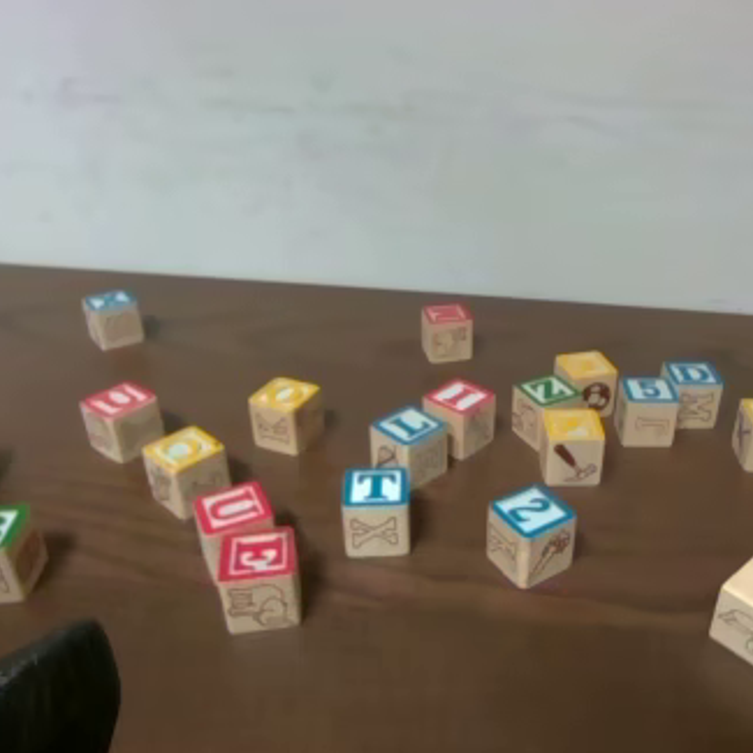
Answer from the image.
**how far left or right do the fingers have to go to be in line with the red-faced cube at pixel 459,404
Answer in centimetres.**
1.7 cm left

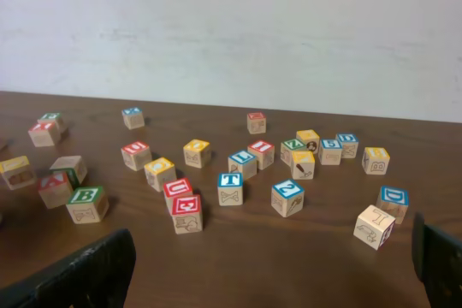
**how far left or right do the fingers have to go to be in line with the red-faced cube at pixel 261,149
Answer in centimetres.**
1.7 cm left

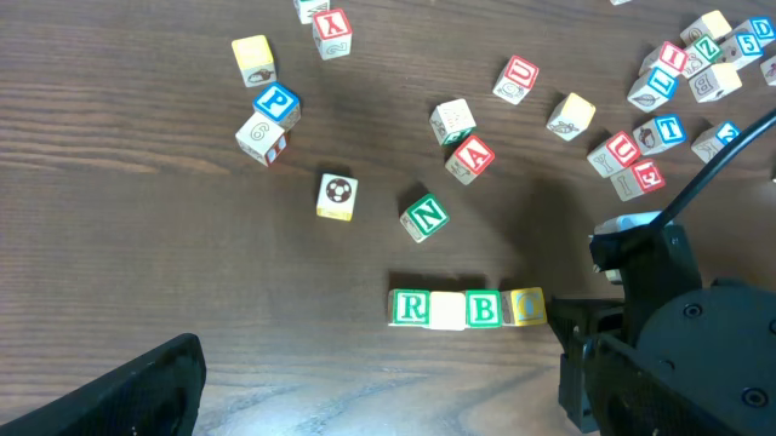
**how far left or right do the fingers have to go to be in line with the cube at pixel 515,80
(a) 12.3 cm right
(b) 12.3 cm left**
(a) 12.3 cm right

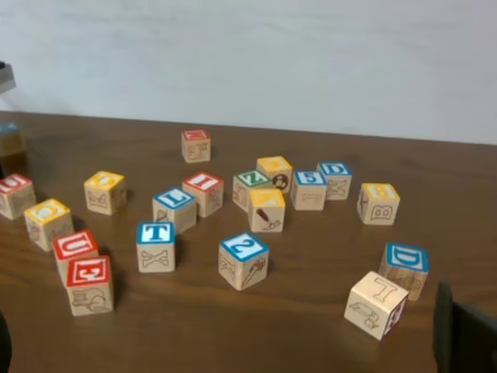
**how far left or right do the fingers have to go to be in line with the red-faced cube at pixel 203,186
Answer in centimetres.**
1.7 cm left

